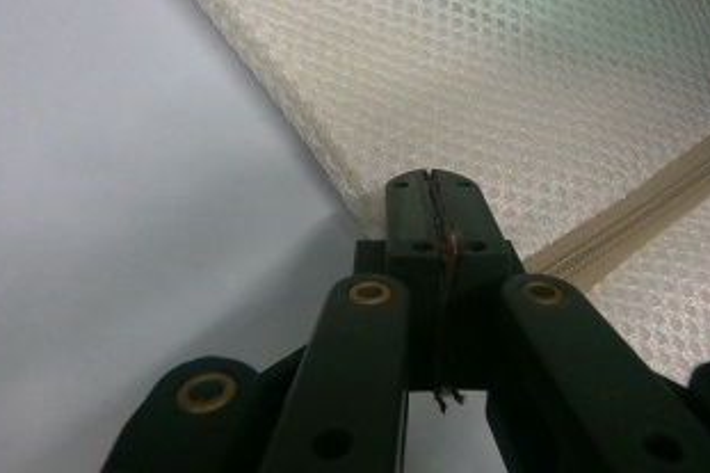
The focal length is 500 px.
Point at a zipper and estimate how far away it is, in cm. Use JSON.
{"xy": [587, 252], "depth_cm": 10.5}
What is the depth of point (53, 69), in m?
0.117
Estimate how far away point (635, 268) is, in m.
0.108
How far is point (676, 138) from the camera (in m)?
0.139
